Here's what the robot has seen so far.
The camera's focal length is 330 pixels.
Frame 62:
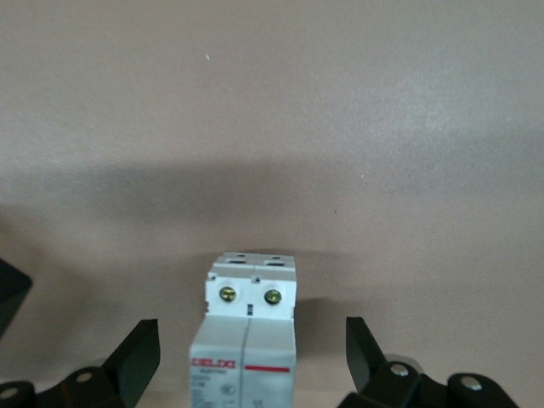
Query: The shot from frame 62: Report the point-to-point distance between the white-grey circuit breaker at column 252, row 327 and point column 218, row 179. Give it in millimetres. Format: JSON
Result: {"estimate_mm": 75}
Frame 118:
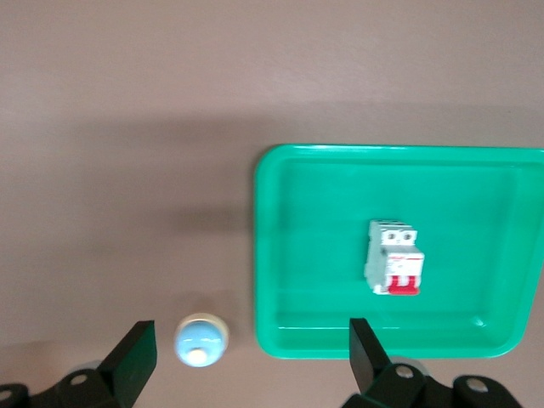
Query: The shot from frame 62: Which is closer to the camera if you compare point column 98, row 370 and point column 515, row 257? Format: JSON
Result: {"estimate": "point column 98, row 370"}
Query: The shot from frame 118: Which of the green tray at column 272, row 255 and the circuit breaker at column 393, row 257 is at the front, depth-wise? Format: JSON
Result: {"estimate": "circuit breaker"}
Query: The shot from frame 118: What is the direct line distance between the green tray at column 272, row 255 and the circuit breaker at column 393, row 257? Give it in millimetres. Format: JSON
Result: {"estimate_mm": 134}
